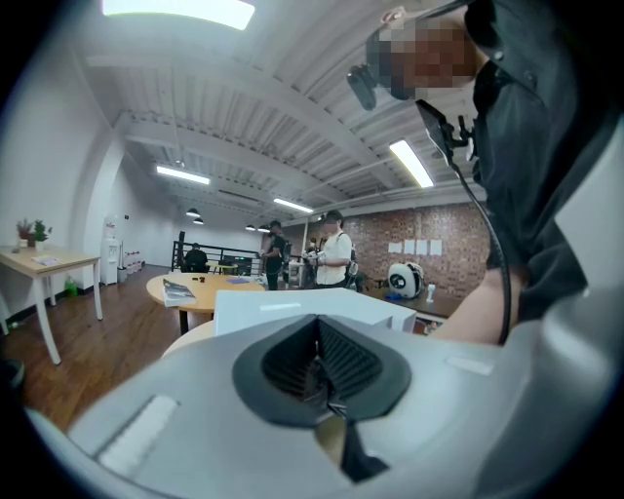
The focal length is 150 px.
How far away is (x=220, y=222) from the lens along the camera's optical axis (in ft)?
13.89

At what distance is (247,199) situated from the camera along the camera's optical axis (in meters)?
4.33

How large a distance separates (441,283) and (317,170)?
3353mm

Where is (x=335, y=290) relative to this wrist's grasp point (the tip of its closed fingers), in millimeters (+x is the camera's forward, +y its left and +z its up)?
(387, -68, -113)

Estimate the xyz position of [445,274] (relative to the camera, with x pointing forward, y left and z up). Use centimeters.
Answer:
(217.1, -242.0, -57.7)

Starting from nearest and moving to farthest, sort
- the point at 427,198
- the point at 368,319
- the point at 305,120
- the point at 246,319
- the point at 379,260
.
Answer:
the point at 246,319, the point at 368,319, the point at 305,120, the point at 427,198, the point at 379,260

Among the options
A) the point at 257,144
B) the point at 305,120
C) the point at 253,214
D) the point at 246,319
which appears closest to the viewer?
the point at 246,319

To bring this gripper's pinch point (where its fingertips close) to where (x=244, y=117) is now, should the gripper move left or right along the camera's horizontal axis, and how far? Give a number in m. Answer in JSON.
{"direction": "left", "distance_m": 1.007}

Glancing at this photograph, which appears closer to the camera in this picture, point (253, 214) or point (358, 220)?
point (358, 220)

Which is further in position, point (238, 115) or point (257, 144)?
point (257, 144)

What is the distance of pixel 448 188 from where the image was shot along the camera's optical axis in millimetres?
1977

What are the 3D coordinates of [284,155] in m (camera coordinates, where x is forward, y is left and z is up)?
(2.553, 0.568, 1.681)

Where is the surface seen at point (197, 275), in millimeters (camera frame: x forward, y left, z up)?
(1330, 1253, -346)

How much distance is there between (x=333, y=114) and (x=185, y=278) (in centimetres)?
251.6

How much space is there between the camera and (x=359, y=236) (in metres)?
3.77

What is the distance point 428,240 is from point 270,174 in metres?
3.37

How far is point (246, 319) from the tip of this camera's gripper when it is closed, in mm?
178

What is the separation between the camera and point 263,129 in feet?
6.15

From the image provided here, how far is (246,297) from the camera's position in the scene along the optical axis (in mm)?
319

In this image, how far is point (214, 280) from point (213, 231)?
3.69 metres

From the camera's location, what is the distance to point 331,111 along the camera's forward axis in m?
1.50

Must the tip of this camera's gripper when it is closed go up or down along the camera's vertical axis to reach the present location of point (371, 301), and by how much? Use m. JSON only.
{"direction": "down", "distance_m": 0.116}

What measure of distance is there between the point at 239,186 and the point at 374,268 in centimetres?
428.6

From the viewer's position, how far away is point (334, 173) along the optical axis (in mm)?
3072

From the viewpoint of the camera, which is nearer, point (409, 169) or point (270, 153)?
point (409, 169)

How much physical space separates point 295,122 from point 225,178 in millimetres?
2872

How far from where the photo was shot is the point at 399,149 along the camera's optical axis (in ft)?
4.28
